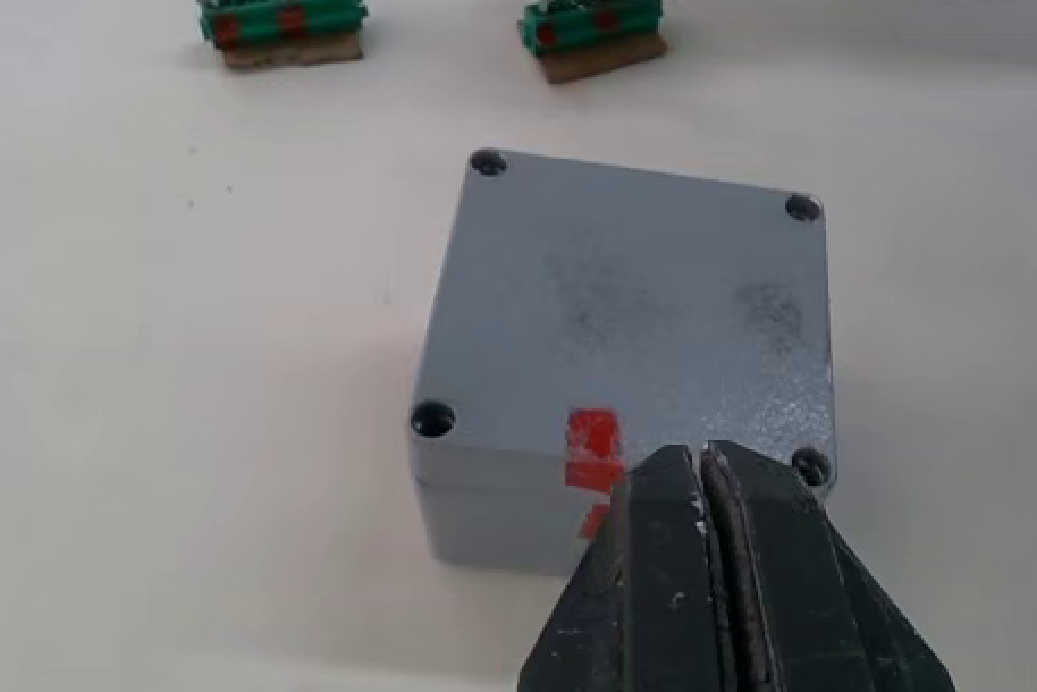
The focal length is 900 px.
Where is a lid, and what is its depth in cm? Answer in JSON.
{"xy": [634, 302], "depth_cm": 17.0}
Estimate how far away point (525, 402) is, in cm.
15.6
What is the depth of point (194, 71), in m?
0.276
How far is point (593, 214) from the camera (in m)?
0.180
